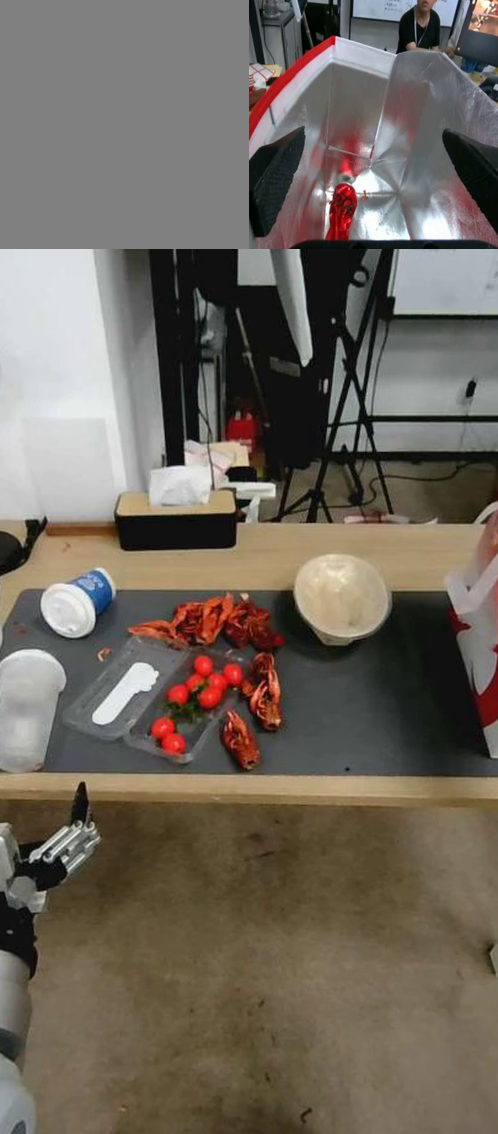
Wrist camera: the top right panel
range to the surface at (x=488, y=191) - 9 cm
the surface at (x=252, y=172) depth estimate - 7 cm
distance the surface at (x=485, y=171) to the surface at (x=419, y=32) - 184 cm
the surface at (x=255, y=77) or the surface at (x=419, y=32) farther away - The surface at (x=419, y=32)
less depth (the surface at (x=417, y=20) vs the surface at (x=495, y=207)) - The surface at (x=495, y=207)
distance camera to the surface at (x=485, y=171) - 9 cm
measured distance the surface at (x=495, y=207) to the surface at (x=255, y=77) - 123 cm
